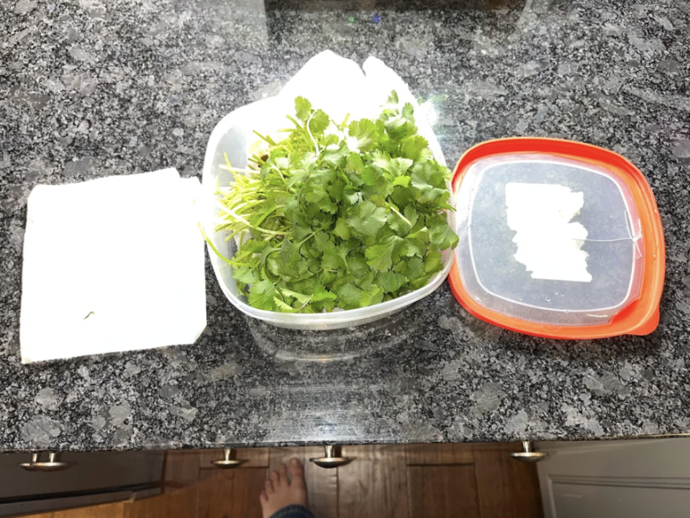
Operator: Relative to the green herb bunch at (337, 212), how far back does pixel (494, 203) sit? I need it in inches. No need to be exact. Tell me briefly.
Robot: In this image, pixel (494, 203) is behind the green herb bunch at (337, 212) by roughly 3 inches.
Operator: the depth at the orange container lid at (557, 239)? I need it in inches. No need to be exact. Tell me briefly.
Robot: The depth of the orange container lid at (557, 239) is 22 inches.
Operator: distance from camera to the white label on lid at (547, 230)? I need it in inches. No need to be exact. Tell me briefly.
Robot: In camera coordinates, the white label on lid at (547, 230) has a depth of 22 inches.
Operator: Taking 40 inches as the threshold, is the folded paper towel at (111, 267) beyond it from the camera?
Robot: no
